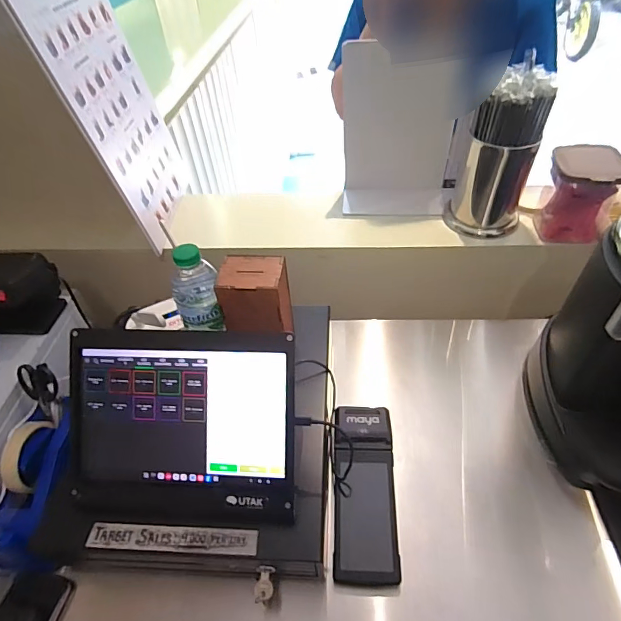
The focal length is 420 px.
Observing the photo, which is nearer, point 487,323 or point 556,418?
point 556,418

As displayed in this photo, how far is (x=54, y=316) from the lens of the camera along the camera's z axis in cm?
65.8

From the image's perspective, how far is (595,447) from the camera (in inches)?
21.80

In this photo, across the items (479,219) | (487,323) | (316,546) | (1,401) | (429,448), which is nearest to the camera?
(316,546)

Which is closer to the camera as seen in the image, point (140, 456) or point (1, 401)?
point (140, 456)

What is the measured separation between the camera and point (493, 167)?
72.3cm

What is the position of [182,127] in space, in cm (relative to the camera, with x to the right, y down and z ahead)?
(-34.4, -49.0, 111.6)

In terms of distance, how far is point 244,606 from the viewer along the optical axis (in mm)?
518

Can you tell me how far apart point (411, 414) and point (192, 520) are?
1.066 meters

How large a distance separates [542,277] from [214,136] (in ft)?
3.523

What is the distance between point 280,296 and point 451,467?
3.337 feet

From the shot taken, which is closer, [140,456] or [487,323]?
[140,456]

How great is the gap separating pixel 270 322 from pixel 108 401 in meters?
0.207

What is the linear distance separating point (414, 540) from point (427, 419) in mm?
374

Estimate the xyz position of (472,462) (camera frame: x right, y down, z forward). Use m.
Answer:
(0.430, 0.405, 1.107)

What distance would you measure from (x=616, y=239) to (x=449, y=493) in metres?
0.982

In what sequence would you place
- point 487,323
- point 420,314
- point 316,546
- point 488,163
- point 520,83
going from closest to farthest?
1. point 316,546
2. point 520,83
3. point 488,163
4. point 420,314
5. point 487,323

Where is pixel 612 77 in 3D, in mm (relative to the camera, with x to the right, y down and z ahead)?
(1255, -971, 1731)

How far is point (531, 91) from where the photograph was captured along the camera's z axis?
0.612m

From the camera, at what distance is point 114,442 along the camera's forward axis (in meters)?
0.471

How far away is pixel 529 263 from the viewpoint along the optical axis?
2.636ft

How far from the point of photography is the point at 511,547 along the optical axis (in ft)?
3.200

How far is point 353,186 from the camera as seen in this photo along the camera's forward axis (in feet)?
3.135
